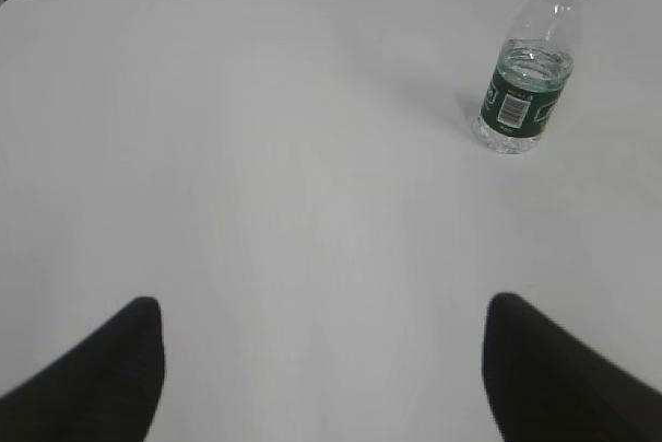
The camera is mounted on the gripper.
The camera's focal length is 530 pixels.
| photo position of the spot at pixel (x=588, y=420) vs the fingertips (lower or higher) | lower |
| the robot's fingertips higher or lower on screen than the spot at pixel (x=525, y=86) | lower |
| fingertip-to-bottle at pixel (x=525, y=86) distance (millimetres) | 389 |
